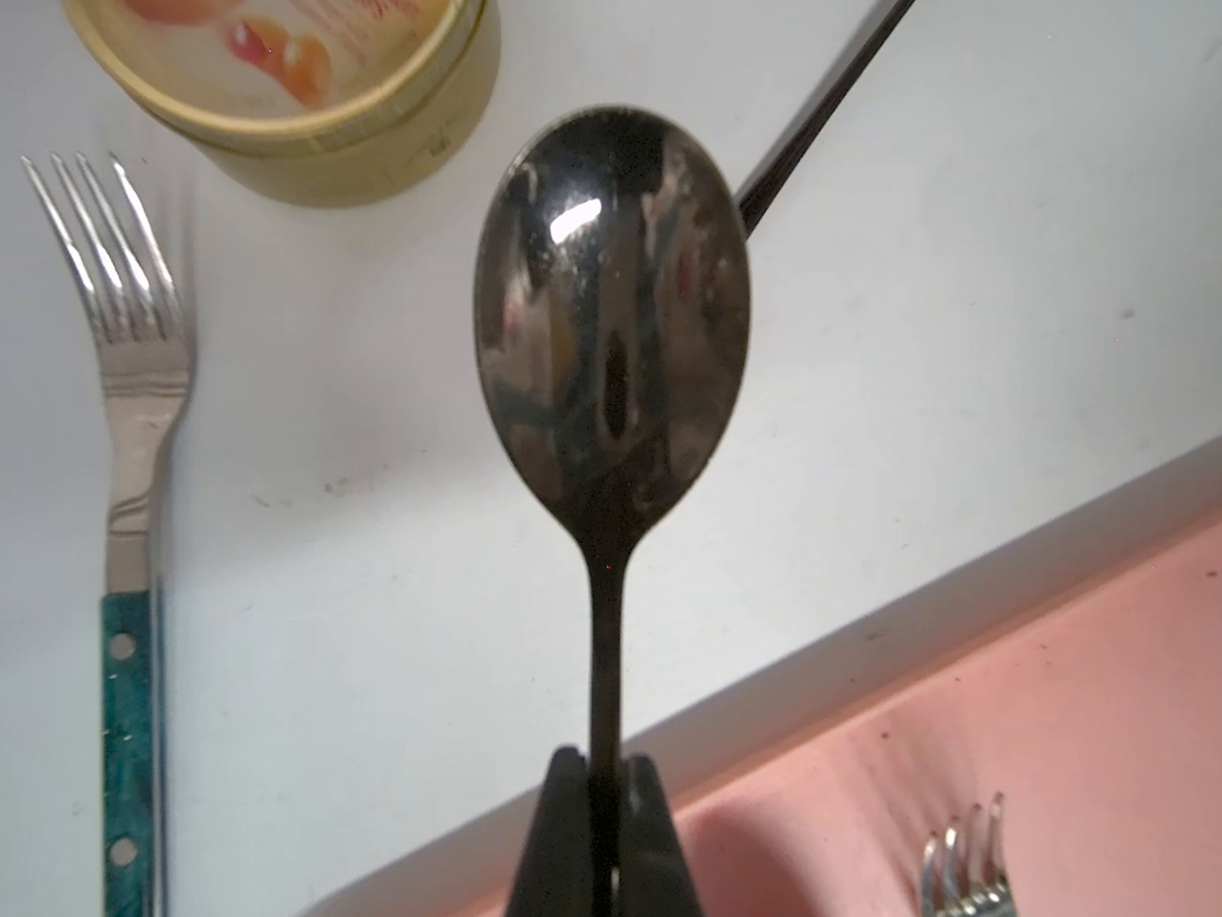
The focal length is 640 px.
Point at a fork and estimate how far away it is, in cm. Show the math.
Pixel: (970, 910)
Opposite edges: (920, 911), (1012, 897)
Apparent span = sqrt((1012 - 920)**2 + (911 - 897)**2) = 93 px
True span ~ 2.5 cm
Depth = focal length * true span / apparent span = 640 * 2.5 / 93 = 17.2 cm
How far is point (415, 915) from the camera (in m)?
0.16
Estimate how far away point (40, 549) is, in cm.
16.8
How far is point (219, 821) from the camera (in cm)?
16.4
